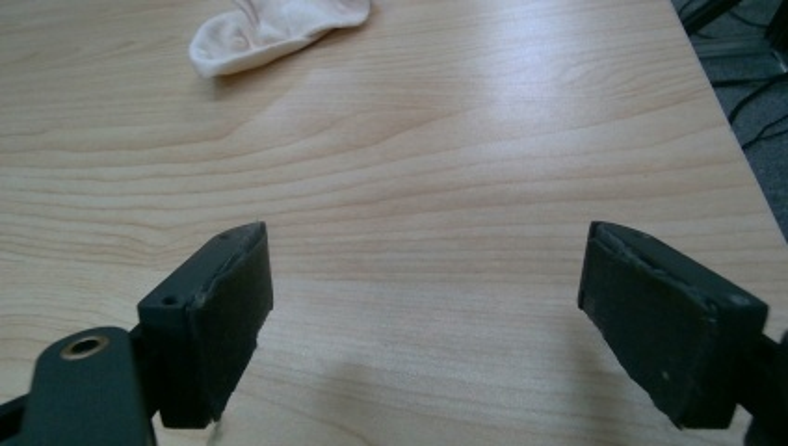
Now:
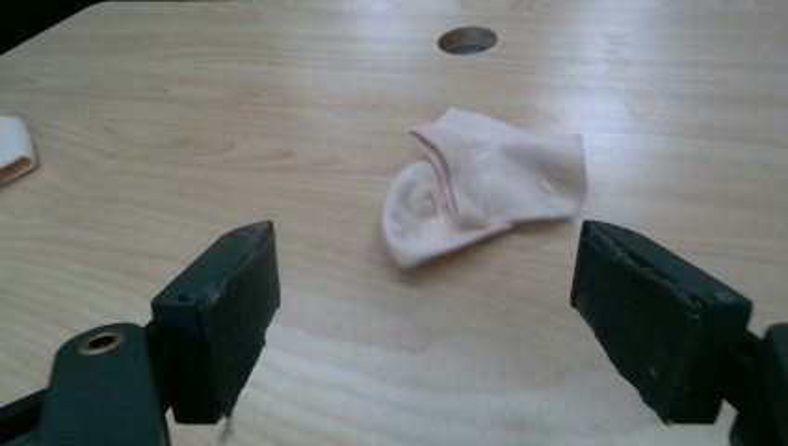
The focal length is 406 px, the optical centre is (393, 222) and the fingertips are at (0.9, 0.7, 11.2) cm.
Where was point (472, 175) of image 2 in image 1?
[274, 7]
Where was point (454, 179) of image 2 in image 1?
[260, 15]
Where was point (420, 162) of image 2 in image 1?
[235, 11]
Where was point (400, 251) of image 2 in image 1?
[204, 64]
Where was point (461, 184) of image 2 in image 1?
[265, 17]
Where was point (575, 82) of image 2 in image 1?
out of view
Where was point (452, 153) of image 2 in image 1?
out of view
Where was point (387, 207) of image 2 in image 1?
[195, 40]
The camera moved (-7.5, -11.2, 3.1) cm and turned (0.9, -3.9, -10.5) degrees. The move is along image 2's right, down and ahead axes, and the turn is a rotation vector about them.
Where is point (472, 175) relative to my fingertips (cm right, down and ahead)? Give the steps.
Match in image 1: (274, 7)
Lens distortion: small
With the camera's turn undone = (274, 7) rotated by (-0.9, 3.9, 10.5) degrees = (344, 3)
Disparity in y = 3 - 175 = -172 px
Pixels from centre = 3 - 222 = -219 px
Depth = (focal length * move down - pixels from centre * move ahead) / disparity = (406 * (-11.2) - (-219) * 3.1) / (-172) = (-4547.2 - (-678.9)) / (-172) = -3868.3 / (-172) = 22.5 cm
Right of the camera = (x - centre x) * depth / focal length = (472 - 393) * 22.5 / 406 = 4.4 cm
Down from the camera = (y - centre y) * depth / focal length = (175 - 222) * 22.5 / 406 = -2.6 cm
Offset = (right, down, depth) - fingertips = (4.4, -2.6, 22.5) - (0.9, 0.7, 11.2) = (3.5, -3.3, 11.3) cm
Would closing now pinch that exact spot? no
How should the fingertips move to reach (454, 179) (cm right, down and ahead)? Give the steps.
Match in image 1: (260, 15)
Lens distortion: small
With the camera's turn undone = (260, 15) rotated by (-0.9, 3.9, 10.5) degrees = (329, 9)
Disparity in y = 9 - 179 = -170 px
Pixels from centre = 9 - 222 = -213 px
Depth = (focal length * move down - pixels from centre * move ahead) / disparity = (406 * (-11.2) - (-213) * 3.1) / (-170) = (-4547.2 - (-660.3)) / (-170) = -3886.9 / (-170) = 22.9 cm
Right of the camera = (x - centre x) * depth / focal length = (454 - 393) * 22.9 / 406 = 3.4 cm
Down from the camera = (y - centre y) * depth / focal length = (179 - 222) * 22.9 / 406 = -2.4 cm
Offset = (right, down, depth) - fingertips = (3.4, -2.4, 22.9) - (0.9, 0.7, 11.2) = (2.5, -3.1, 11.7) cm
Would closing now pinch that exact spot? no
